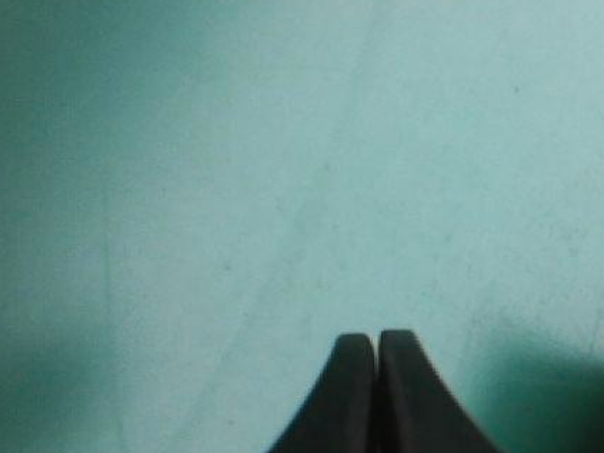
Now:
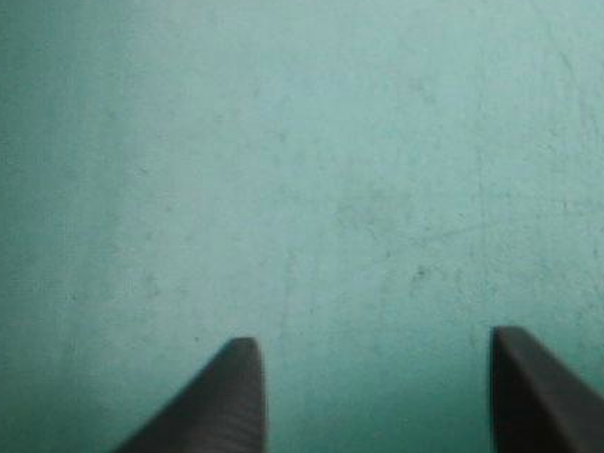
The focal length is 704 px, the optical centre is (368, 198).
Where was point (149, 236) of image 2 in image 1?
[309, 286]
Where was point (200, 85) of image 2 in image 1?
[391, 171]
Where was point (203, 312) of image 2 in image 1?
hidden
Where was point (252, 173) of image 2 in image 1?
[405, 262]
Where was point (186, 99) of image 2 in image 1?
[376, 179]
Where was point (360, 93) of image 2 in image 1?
[514, 227]
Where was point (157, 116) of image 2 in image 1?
[350, 185]
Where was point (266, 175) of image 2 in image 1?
[415, 268]
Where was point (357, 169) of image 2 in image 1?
[489, 292]
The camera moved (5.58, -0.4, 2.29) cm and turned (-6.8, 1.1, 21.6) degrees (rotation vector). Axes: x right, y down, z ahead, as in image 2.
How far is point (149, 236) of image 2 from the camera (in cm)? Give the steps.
Match in image 1: (309, 286)
Lens distortion: small
Corrected for the turn = (309, 286) rotated by (6.8, -1.1, -21.6) degrees = (317, 222)
Disparity in x = 317 − 149 = 168 px
Pixels from centre = 317 − 368 = -51 px
Depth = (focal length × move right − pixels from centre × move ahead) ÷ disparity = (704 × 5.58 − (-51) × 2.29) ÷ 168 = (3928.32 − (-116.79)) ÷ 168 = 4045.11 ÷ 168 = 24.1 cm
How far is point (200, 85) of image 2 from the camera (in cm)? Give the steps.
Match in image 1: (391, 171)
Lens distortion: small
Corrected for the turn = (391, 171) rotated by (6.8, -1.1, -21.6) degrees = (351, 84)
Disparity in x = 351 − 200 = 151 px
Pixels from centre = 351 − 368 = -17 px
Depth = (focal length × move right − pixels from centre × move ahead) ÷ disparity = (704 × 5.58 − (-17) × 2.29) ÷ 151 = (3928.32 − (-38.93)) ÷ 151 = 3967.25 ÷ 151 = 26.3 cm
